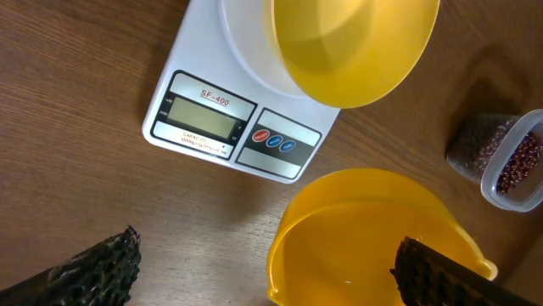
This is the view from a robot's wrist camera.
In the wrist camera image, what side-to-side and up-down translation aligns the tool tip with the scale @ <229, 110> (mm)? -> Left by 33 mm and up by 6 mm.
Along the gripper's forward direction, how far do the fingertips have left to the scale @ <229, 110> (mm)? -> 141 mm.
